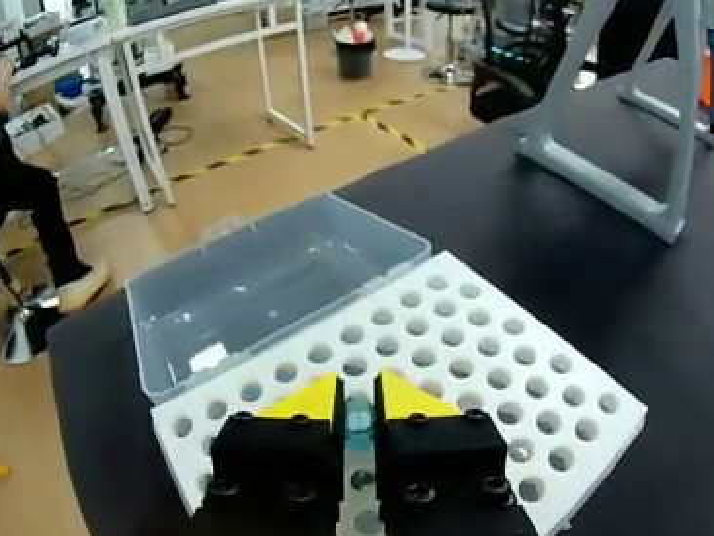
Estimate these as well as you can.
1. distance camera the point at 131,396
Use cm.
19.4
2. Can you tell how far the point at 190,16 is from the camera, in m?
1.185
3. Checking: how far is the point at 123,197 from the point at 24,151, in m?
1.336
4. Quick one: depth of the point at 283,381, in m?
0.131
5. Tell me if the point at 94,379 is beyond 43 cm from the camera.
no
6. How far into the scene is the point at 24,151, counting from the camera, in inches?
81.0
